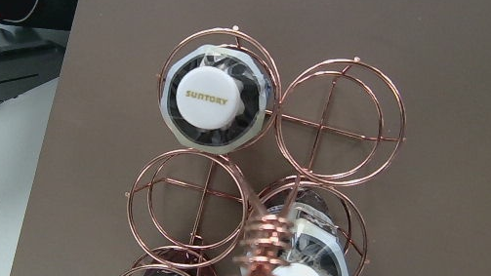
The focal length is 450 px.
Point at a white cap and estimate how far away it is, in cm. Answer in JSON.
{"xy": [210, 102], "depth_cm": 22.5}
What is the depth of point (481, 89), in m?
0.414
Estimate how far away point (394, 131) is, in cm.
42.3
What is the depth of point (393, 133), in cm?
42.3
